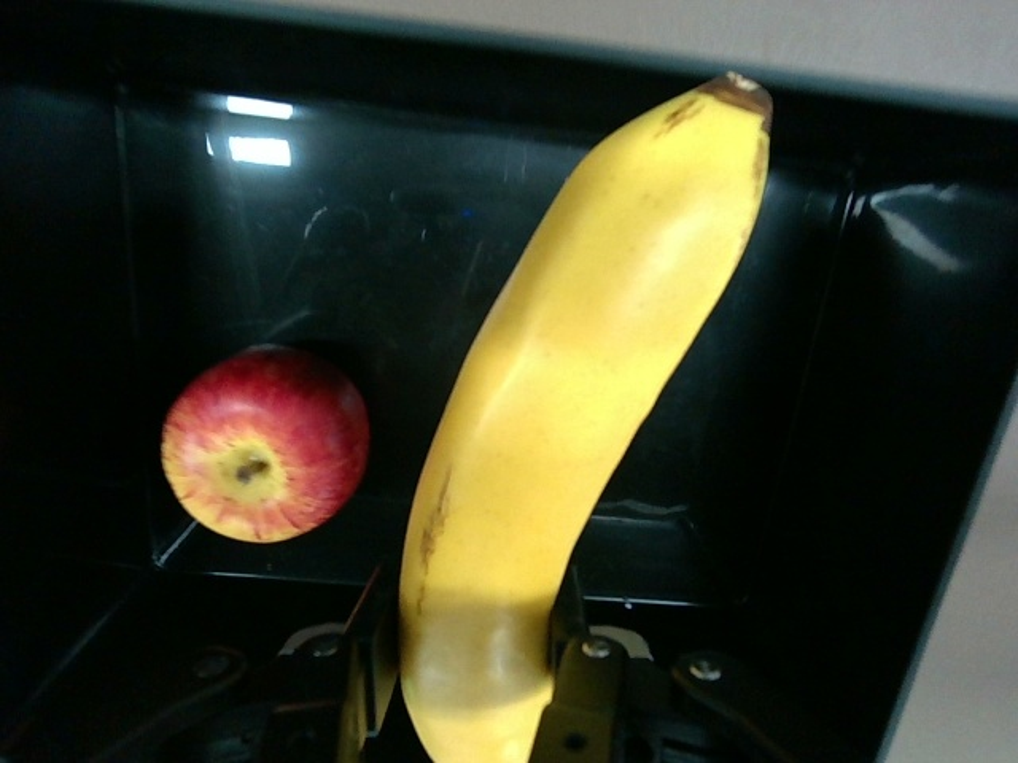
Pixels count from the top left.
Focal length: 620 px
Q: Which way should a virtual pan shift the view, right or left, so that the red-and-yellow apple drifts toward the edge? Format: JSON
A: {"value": "right"}
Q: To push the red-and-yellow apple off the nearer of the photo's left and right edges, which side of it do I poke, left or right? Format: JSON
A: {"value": "right"}
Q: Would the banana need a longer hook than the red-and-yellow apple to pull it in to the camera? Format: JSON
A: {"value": "no"}
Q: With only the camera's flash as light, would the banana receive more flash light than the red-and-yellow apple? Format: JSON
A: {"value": "yes"}
